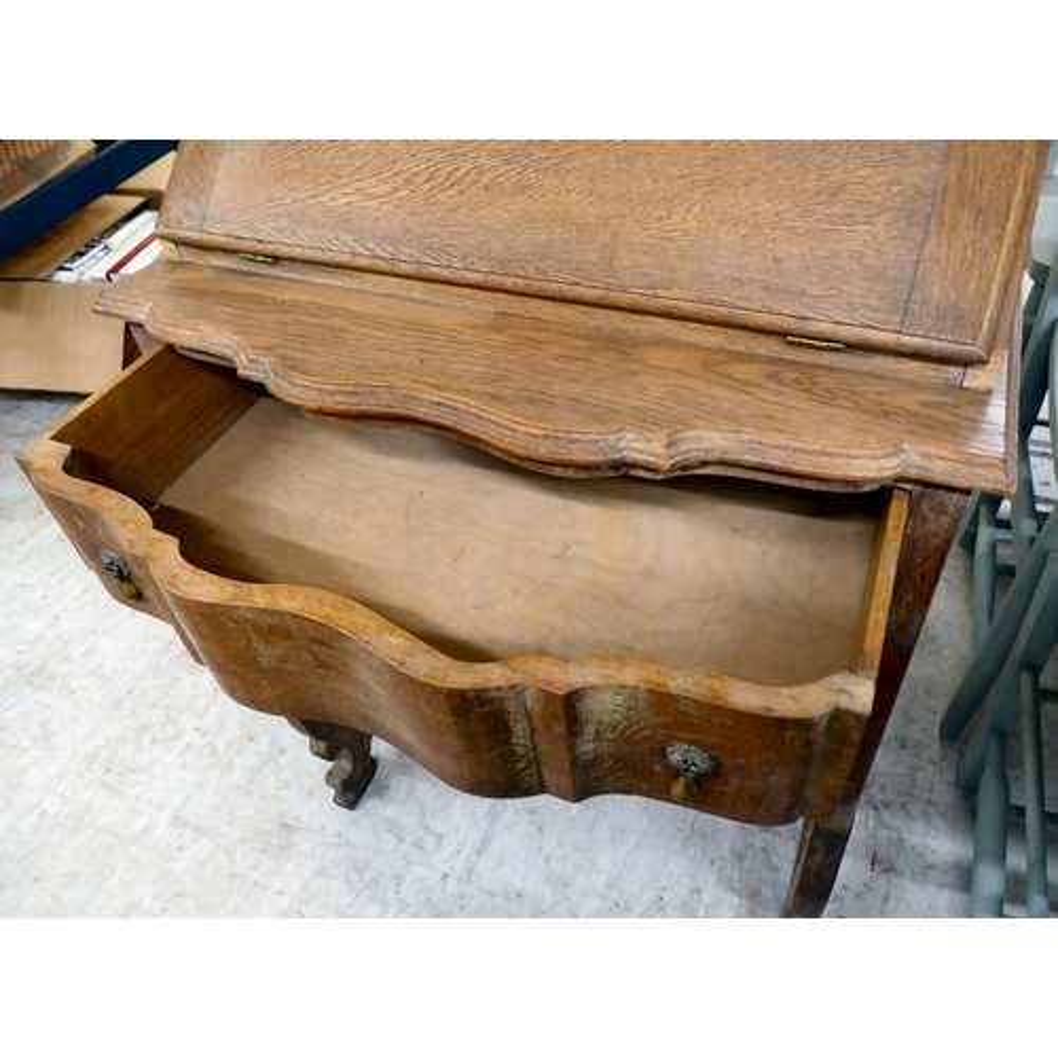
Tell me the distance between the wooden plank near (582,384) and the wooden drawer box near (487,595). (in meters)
0.225 metres
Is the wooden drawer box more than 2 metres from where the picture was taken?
No
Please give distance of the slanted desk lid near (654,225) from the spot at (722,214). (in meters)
0.058 metres
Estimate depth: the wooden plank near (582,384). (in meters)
1.032 metres
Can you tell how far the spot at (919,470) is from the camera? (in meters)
0.943 metres
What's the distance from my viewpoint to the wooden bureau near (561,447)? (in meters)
0.995 metres
